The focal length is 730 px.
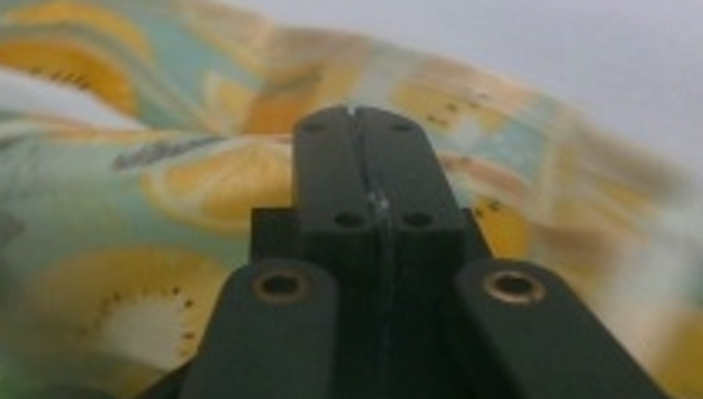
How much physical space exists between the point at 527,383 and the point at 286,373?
0.063 feet

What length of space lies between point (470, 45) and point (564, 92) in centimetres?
2.9

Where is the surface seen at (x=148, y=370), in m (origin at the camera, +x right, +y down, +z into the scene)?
(-0.027, 0.023, 0.097)

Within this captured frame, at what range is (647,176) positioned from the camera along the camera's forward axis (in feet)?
0.601

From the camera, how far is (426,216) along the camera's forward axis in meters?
0.085

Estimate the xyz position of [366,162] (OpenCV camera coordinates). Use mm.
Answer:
(2, -5, 96)

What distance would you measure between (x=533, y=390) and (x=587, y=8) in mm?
177

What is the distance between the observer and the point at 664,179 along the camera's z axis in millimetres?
183

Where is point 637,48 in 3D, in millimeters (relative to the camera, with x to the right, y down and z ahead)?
(78, -42, 204)

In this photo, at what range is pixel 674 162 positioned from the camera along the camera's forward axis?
0.611ft

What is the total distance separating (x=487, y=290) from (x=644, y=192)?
120mm

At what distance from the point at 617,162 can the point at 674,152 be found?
1.6cm

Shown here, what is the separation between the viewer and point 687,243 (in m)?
0.172

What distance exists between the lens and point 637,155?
18.7cm

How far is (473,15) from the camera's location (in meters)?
0.215

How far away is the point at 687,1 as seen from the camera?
21.1cm

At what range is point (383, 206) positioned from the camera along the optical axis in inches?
3.39
